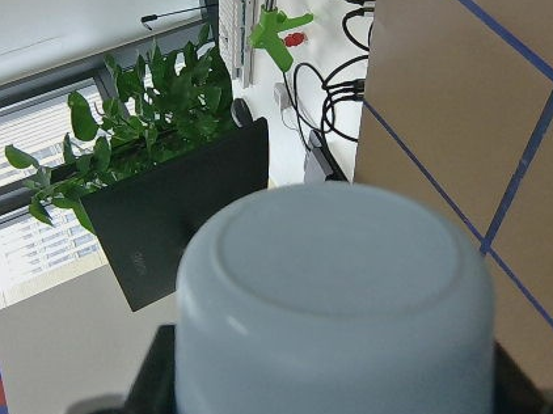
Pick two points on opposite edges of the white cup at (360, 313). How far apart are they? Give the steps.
True span: about 5.6 cm
Edge pixels: (178, 313), (492, 313)
Apparent span = 492 - 178 = 314 px
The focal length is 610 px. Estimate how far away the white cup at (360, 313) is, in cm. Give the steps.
Depth = focal length * true span / apparent span = 610 * 5.6 / 314 = 10.9 cm
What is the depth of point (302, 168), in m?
1.355
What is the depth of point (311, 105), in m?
1.175
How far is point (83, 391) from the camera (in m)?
2.320
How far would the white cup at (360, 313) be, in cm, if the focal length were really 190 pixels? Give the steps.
Depth = focal length * true span / apparent span = 190 * 5.6 / 314 = 3.4 cm
